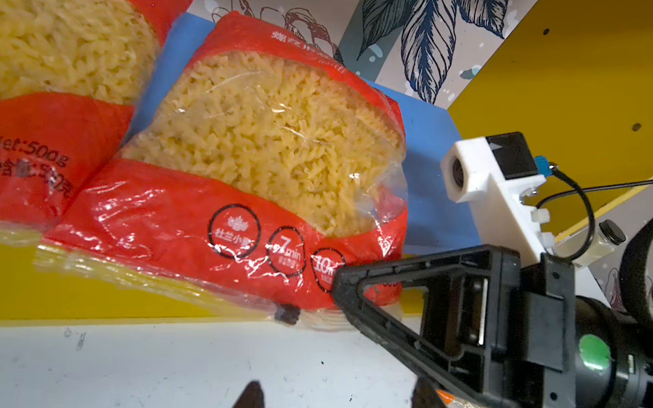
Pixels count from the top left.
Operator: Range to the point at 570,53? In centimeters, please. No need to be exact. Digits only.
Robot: 30
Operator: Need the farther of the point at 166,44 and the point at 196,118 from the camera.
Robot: point at 166,44
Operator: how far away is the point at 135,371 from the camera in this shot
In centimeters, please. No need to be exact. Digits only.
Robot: 26
